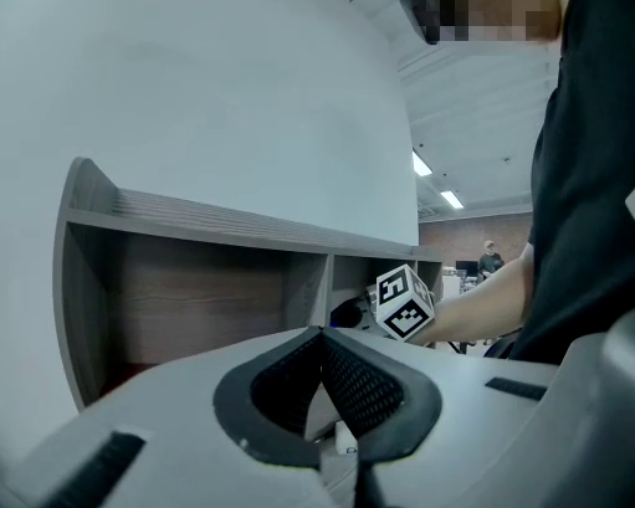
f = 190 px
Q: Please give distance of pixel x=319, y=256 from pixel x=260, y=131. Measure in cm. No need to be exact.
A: Roughly 28 centimetres
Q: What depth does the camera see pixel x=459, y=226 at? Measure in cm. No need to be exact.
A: Roughly 399 centimetres
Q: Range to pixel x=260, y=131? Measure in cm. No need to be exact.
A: Roughly 32 centimetres
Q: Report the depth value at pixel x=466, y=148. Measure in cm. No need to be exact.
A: Roughly 206 centimetres
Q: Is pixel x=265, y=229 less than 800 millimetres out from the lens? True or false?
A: True
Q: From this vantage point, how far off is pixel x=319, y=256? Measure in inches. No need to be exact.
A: Roughly 11 inches
